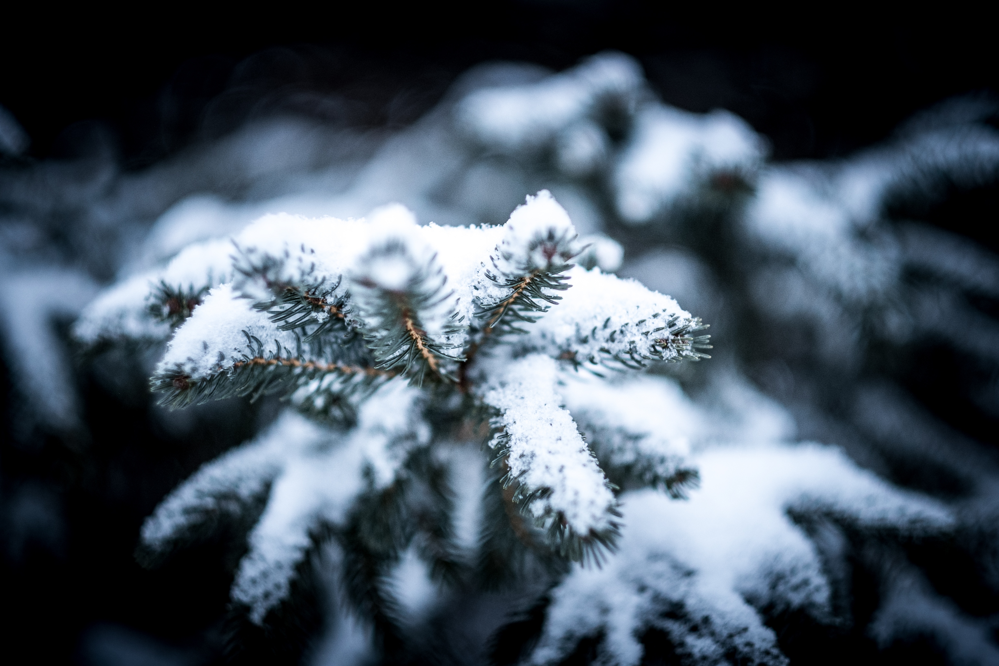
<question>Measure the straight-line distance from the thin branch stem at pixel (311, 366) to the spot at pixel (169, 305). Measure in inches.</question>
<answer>2.4 in</answer>
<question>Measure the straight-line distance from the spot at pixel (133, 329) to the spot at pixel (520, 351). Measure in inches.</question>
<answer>7.1 in</answer>
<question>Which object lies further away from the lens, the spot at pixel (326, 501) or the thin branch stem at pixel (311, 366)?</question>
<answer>the spot at pixel (326, 501)</answer>
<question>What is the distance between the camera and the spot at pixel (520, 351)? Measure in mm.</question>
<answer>207 mm</answer>
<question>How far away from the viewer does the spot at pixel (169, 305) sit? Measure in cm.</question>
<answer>18.9 cm</answer>
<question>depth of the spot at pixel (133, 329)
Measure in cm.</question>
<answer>22.3 cm</answer>
